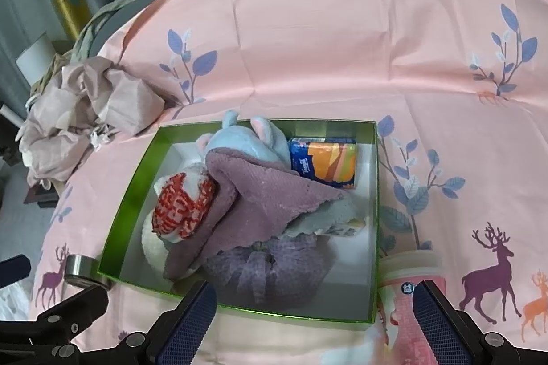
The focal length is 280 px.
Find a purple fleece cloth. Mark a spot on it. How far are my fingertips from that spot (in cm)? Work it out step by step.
Where the fingertips would meet: at (317, 283), depth: about 12.9 cm
Purple fleece cloth: at (259, 197), depth: about 20.3 cm
Forward = object depth - fingertip depth = 20.3 - 12.9 = 7.4 cm
Right of the fingertips: about -4.2 cm
Down from the fingertips: about -4.4 cm
Total distance = sqrt(forward^2 + right^2 + down^2) = sqrt(7.4^2 + (-4.2)^2 + (-4.4)^2) = 9.6 cm
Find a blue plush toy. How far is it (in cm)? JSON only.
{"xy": [264, 143], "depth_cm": 24.8}
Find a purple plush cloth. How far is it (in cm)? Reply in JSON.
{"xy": [279, 273], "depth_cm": 23.6}
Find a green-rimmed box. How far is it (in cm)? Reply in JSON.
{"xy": [346, 297], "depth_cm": 25.4}
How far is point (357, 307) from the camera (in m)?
0.248
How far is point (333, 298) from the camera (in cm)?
25.4
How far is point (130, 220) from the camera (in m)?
0.264
